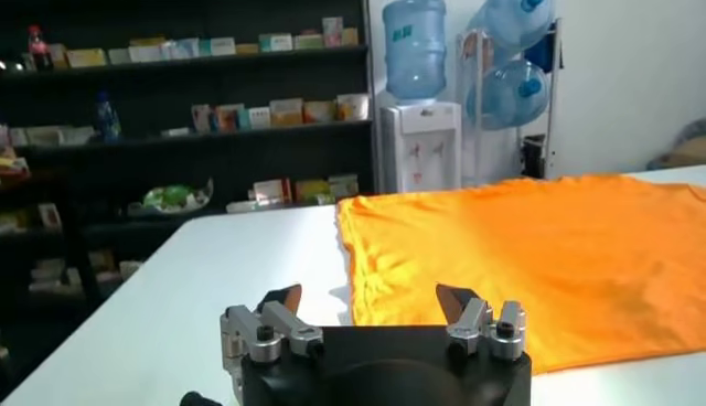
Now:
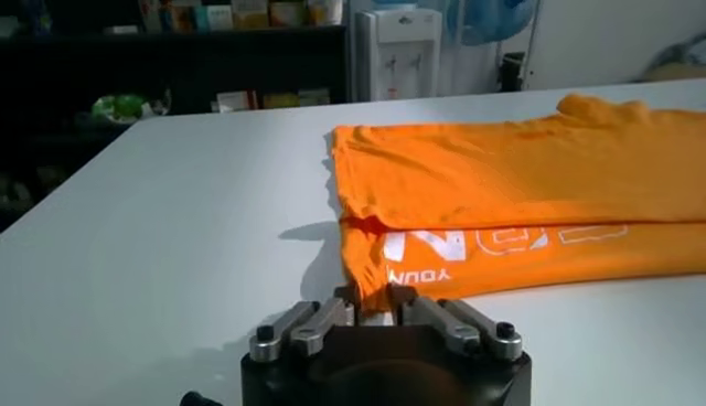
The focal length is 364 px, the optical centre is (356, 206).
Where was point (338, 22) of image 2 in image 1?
[364, 117]
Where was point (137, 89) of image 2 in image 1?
[184, 181]
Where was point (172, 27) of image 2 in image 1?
[218, 127]
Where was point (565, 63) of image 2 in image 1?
[586, 142]
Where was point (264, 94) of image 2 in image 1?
[296, 181]
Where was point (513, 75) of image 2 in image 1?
[535, 156]
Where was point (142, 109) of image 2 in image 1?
[187, 200]
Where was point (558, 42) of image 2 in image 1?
[577, 123]
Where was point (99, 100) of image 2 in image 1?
[150, 192]
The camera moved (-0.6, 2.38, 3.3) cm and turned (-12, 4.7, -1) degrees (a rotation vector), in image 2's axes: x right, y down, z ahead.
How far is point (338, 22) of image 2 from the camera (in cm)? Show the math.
Same point in image 1: (364, 117)
Lens distortion: small
Corrected for the turn = (364, 117) rotated by (12, -4.7, 1) degrees = (336, 30)
Disparity in y = 30 − 22 = 8 px, too small to triangulate
Depth ≈ 145.2 cm
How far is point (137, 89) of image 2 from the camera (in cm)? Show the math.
Same point in image 1: (184, 181)
Lens distortion: small
Corrected for the turn = (184, 181) rotated by (12, -4.7, 1) degrees = (139, 95)
Disparity in y = 95 − 89 = 6 px, too small to triangulate
Depth ≈ 168.5 cm
